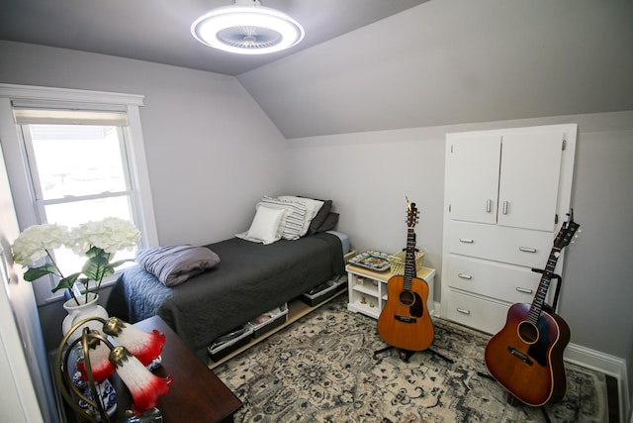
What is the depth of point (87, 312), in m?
1.18
